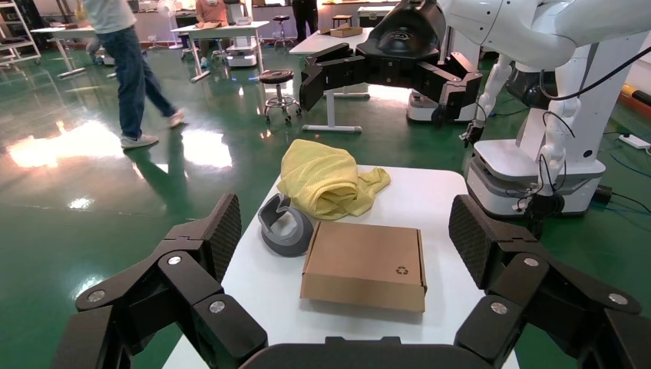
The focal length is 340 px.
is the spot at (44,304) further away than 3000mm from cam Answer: no
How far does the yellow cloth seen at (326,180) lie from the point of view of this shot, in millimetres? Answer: Approximately 940mm.
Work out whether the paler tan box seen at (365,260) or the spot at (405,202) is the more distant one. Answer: Looks like the spot at (405,202).
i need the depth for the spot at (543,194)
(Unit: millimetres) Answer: Around 1665mm.
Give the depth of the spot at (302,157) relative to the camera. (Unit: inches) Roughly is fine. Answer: Roughly 40in from the viewpoint.
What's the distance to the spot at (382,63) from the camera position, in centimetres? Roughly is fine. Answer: Approximately 31cm.
